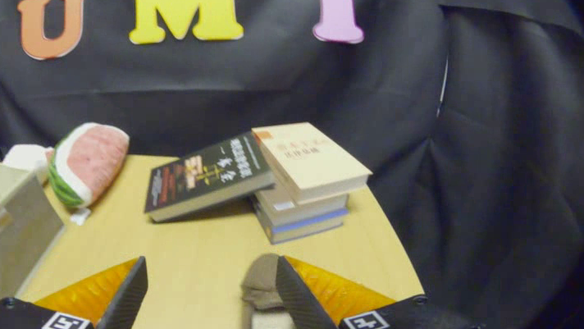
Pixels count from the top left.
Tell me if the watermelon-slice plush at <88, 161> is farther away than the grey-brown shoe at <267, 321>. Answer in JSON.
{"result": true}
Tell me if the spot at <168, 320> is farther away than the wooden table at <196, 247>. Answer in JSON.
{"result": false}
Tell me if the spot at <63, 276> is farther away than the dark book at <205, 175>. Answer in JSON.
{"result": false}
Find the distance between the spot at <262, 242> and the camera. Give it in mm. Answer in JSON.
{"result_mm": 470}
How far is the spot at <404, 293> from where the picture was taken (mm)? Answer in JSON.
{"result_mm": 366}
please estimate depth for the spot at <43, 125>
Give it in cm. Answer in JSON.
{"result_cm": 65.0}
